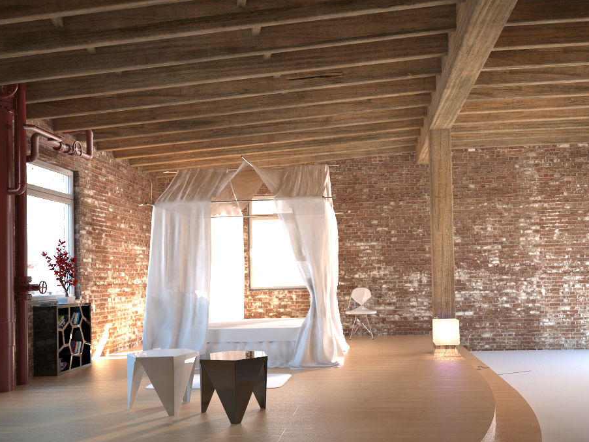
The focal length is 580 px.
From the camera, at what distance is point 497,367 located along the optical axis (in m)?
8.29

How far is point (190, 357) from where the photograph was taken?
489 centimetres

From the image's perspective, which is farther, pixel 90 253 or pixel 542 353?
pixel 542 353

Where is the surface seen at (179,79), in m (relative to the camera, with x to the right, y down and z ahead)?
(-1.22, -1.50, 6.33)

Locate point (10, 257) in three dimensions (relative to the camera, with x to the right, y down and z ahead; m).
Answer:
(-2.97, 0.39, 6.19)

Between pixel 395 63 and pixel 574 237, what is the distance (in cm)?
561

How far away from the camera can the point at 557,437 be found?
183 inches

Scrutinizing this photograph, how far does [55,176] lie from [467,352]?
6.62 m

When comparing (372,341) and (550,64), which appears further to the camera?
(372,341)

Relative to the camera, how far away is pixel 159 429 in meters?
4.24

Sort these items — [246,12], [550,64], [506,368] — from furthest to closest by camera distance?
[506,368], [550,64], [246,12]

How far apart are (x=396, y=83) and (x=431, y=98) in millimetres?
742

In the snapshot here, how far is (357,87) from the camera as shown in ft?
23.8

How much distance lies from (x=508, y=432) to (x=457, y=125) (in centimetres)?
602

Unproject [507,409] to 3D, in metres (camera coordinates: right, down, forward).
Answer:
(1.97, 1.74, 5.10)

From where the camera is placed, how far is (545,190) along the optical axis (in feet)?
33.6

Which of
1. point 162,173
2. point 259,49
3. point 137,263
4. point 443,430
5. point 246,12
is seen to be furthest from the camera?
point 162,173

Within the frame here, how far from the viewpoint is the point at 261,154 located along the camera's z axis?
10.4 m

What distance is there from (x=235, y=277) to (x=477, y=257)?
14.5 feet

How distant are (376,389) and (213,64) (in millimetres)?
3782

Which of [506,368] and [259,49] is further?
[506,368]

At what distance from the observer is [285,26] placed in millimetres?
5609

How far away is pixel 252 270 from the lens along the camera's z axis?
10.9m
